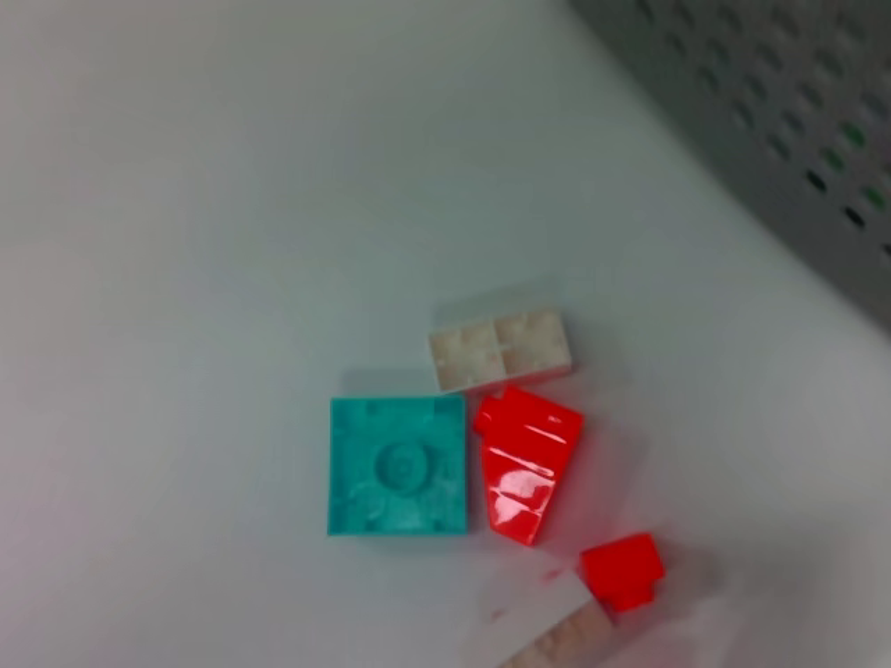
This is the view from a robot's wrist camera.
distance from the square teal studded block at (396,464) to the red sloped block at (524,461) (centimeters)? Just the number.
2.9
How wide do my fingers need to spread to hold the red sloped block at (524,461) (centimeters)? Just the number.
1.9
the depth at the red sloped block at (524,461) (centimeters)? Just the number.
18.8
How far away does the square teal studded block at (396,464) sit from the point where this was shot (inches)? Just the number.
7.6
